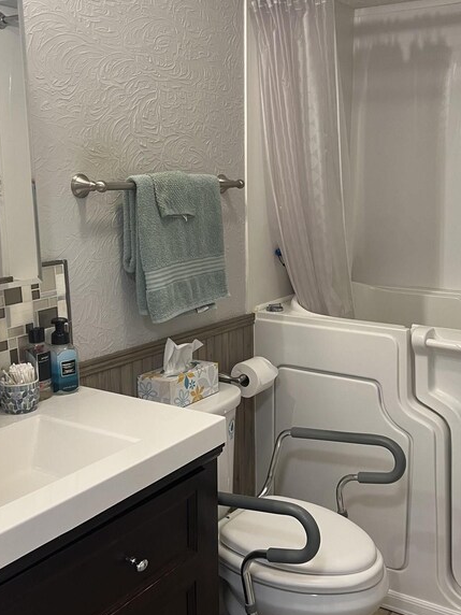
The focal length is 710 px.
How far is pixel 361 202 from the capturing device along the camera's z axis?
3.00 meters

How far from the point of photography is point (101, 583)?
1.22m

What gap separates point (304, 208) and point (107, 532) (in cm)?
139

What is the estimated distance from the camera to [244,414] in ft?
7.87

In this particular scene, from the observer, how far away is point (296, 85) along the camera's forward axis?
7.42ft

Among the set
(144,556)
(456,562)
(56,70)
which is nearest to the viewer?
(144,556)

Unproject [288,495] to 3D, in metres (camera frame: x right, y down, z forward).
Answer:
(0.20, 0.64, 2.40)

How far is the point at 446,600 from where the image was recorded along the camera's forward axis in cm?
210

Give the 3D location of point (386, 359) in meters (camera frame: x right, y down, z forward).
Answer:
(0.47, 0.16, 2.10)

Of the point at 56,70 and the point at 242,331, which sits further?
the point at 242,331

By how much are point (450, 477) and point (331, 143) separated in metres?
1.10

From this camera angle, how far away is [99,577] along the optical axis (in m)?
1.22

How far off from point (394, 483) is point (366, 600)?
22.5 inches

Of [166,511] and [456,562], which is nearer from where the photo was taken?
[166,511]

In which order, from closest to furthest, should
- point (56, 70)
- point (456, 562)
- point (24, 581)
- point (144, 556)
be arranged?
point (24, 581), point (144, 556), point (56, 70), point (456, 562)

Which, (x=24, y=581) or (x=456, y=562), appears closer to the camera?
(x=24, y=581)

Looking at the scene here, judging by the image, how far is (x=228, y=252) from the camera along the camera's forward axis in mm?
2270

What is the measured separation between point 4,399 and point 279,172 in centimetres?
120

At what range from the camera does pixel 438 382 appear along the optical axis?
6.78 ft

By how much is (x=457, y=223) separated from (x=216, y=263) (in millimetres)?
1206

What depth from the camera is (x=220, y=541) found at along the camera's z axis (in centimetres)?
177

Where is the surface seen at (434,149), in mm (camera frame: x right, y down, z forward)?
(810, -624, 2786)

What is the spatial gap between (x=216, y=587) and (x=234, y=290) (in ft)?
3.40
